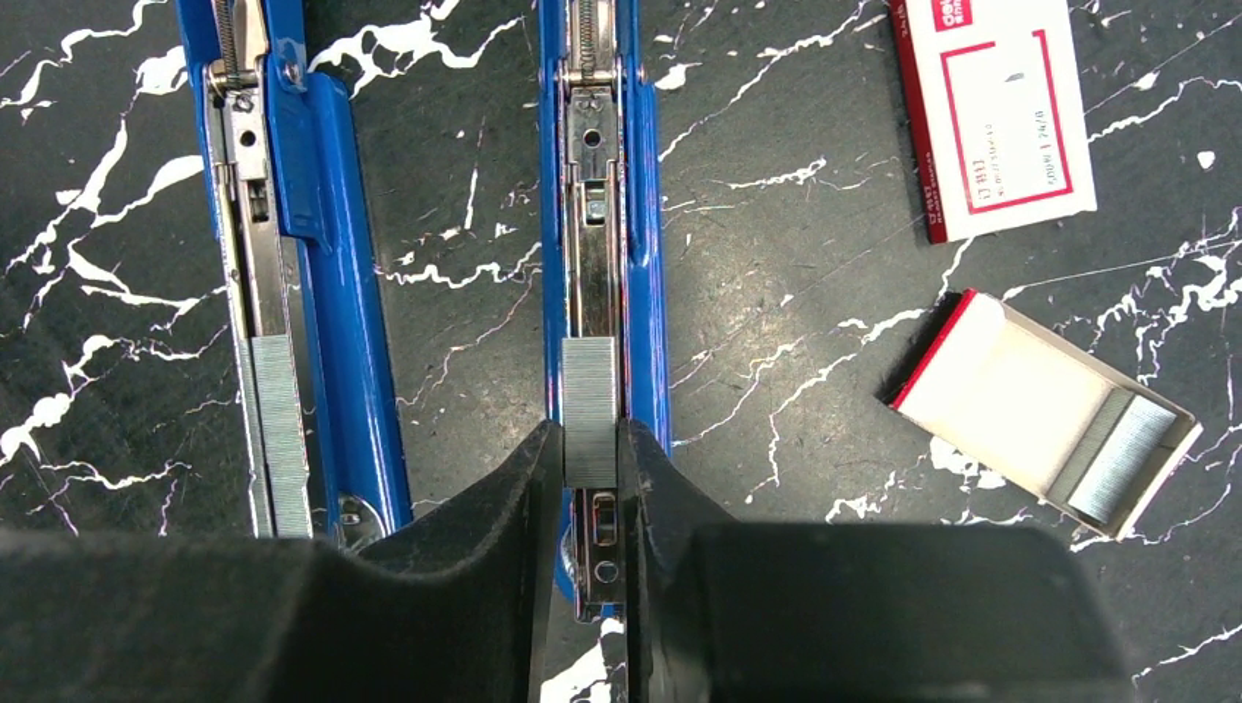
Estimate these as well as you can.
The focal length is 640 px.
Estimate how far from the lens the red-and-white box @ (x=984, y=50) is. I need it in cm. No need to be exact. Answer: It's 16 centimetres away.
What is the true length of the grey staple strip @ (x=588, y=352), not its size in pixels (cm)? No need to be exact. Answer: Best guess, 4 centimetres.
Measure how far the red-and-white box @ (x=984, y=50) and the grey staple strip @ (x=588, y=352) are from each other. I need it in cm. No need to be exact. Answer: My estimate is 13 centimetres.
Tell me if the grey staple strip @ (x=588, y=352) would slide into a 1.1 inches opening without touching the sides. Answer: Yes.
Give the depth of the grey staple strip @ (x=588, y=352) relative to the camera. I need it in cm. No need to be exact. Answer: It's about 15 centimetres away.
